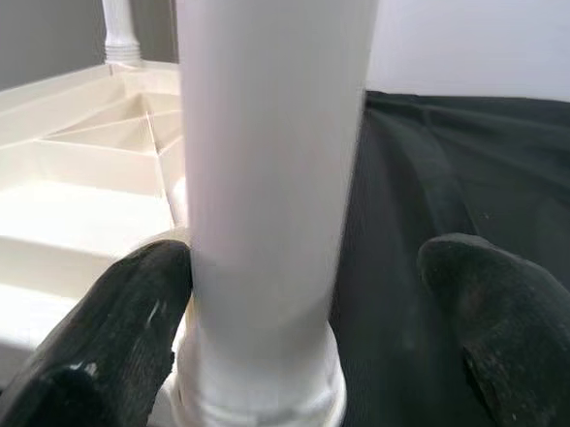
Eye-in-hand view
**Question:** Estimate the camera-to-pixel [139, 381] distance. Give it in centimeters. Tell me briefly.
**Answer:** 6.4 centimeters.

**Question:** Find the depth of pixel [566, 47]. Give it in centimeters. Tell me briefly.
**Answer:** Somewhere near 47.2 centimeters.

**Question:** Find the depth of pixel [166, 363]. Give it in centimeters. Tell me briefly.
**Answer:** Around 7.4 centimeters.

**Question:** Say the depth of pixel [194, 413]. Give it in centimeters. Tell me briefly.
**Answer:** Approximately 9.1 centimeters.

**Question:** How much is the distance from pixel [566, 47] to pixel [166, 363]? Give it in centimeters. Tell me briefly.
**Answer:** It's about 58.0 centimeters.

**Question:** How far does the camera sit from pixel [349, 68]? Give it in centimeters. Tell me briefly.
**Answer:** I'd say 6.7 centimeters.

